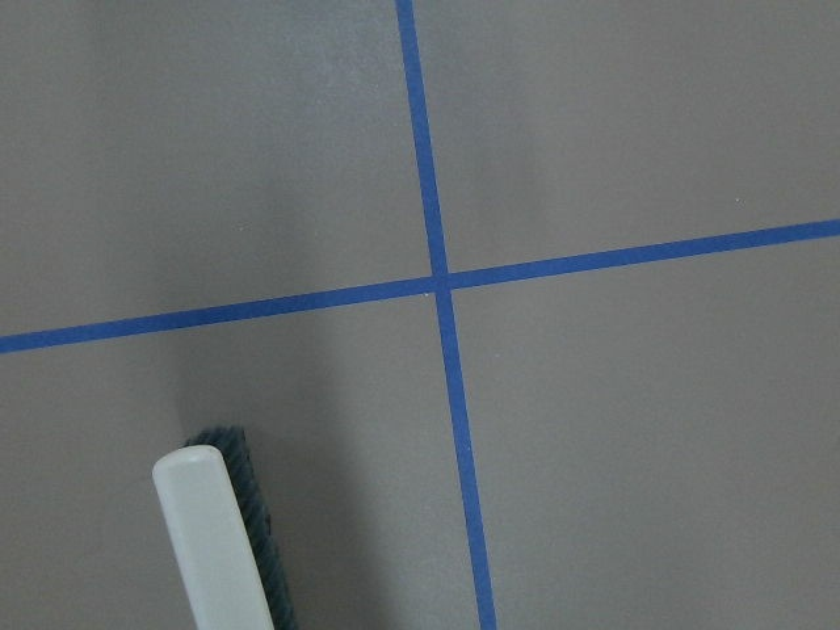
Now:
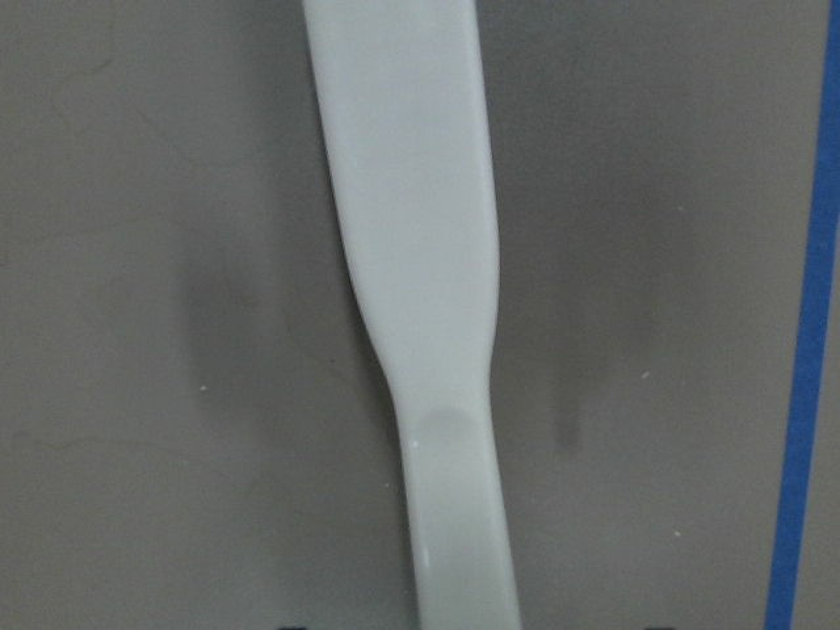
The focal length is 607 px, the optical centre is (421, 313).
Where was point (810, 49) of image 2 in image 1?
[452, 485]
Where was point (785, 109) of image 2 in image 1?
[446, 517]
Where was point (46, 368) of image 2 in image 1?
out of view
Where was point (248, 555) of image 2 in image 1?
out of view
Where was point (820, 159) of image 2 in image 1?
[471, 539]
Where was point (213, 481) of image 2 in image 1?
out of view
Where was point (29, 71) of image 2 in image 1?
[59, 556]
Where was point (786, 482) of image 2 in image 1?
out of view
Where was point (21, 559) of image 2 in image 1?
out of view
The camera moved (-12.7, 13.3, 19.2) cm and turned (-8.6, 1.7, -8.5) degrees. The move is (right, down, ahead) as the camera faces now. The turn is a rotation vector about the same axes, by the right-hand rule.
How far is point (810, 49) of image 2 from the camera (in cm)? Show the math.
In image 1: (452, 485)
Lens distortion: small
Without the rotation = (452, 485) rotated by (8.6, -1.7, 8.5) degrees = (415, 391)
Disparity in x = 415 - 810 = -395 px
Pixels from centre = 415 - 421 = -6 px
Depth = (focal length × move right - pixels from centre × move ahead) / disparity = (607 × (-12.7) - (-6) × 19.2) / (-395) = (-7708.9 - (-115.2)) / (-395) = -7593.7 / (-395) = 19.2 cm
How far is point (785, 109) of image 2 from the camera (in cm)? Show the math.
In image 1: (446, 517)
Lens distortion: small
Without the rotation = (446, 517) rotated by (8.6, -1.7, 8.5) degrees = (405, 420)
Disparity in x = 405 - 785 = -380 px
Pixels from centre = 405 - 421 = -16 px
Depth = (focal length × move right - pixels from centre × move ahead) / disparity = (607 × (-12.7) - (-16) × 19.2) / (-380) = (-7708.9 - (-307.2)) / (-380) = -7401.7 / (-380) = 19.5 cm
